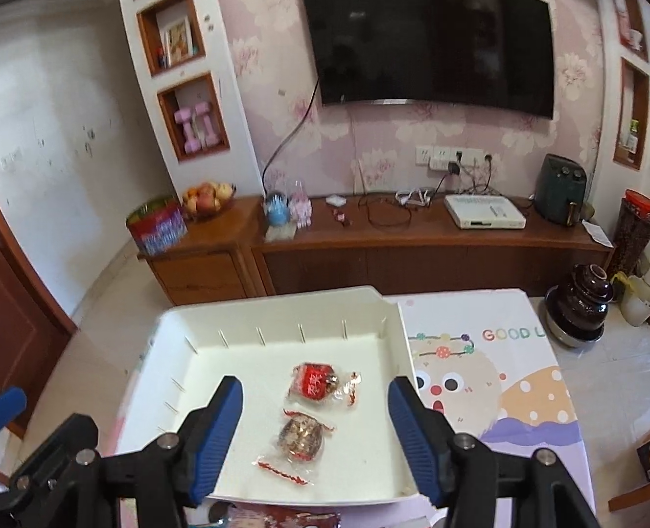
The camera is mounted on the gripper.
**Question:** How far are the table at column 509, row 387 and the point at column 129, row 347 from each other in inches?
**Answer:** 66.1 inches

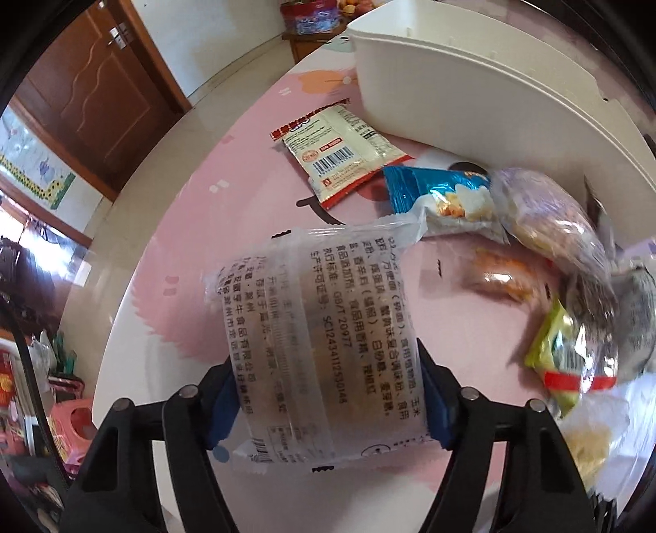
**Question:** How far are the point at column 505, row 194 and the point at column 211, row 90 from each other in inches?
**Answer:** 86.6 inches

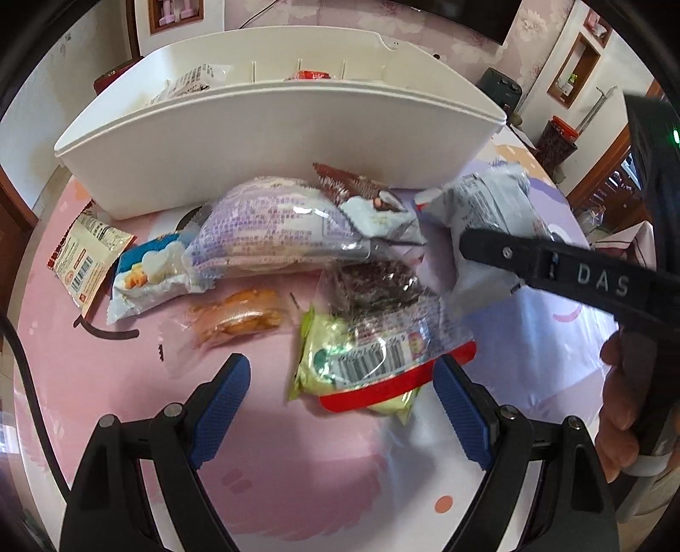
**Question:** How far are the green packet at column 315, row 361 and the point at column 203, row 260 from each other in inches?
**Answer:** 2.6 inches

